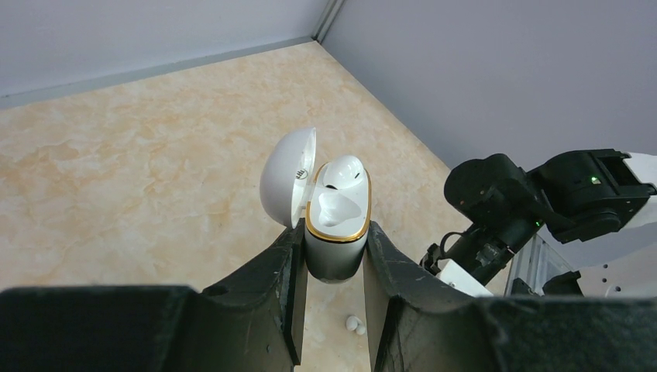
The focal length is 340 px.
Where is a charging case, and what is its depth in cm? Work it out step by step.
Position in the image: (295, 195)
Endpoints: (279, 140), (362, 255)
Apparent size = √((362 − 279)² + (255 − 140)²) = 142 px
Physical size ≈ 5.2 cm
Depth = focal length × physical size ÷ apparent size = 340 × 5.2 ÷ 142 = 12.5 cm
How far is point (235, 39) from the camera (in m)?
0.69
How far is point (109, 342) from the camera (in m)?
0.03
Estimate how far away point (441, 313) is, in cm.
4.3
